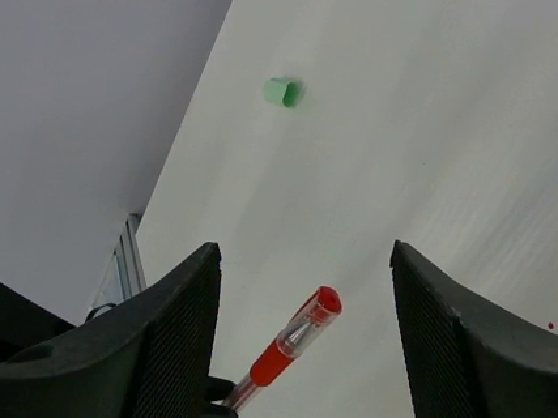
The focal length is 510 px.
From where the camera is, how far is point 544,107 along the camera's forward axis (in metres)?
0.239

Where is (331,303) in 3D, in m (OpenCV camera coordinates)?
(0.017, 0.030, 0.165)

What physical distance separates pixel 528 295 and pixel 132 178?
64.8 cm

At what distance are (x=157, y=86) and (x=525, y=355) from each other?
2.283 feet

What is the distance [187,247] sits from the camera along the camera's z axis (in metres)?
0.586

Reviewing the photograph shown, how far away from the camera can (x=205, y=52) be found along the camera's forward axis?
0.704 metres

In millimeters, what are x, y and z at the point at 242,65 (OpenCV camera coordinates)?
(-40, -157, 556)

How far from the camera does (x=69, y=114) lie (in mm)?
691

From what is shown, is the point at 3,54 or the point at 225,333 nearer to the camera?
the point at 225,333

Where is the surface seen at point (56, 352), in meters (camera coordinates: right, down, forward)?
(-0.033, 0.021, 0.078)

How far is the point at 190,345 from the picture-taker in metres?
0.114

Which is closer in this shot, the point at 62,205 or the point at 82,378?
the point at 82,378

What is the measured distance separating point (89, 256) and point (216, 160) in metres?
0.373

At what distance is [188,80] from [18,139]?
23.5 cm

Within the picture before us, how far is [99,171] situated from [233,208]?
1.080 feet

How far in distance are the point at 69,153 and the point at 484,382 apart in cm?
73.1

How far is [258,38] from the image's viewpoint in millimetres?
537

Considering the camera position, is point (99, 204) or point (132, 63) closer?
point (132, 63)

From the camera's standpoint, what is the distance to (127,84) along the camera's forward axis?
69.3 cm

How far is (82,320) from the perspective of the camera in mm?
894

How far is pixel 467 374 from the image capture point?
8.1 centimetres

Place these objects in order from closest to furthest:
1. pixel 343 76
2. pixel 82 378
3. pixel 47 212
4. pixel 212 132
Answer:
pixel 82 378 < pixel 343 76 < pixel 212 132 < pixel 47 212

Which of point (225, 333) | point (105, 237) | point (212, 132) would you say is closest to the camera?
point (225, 333)
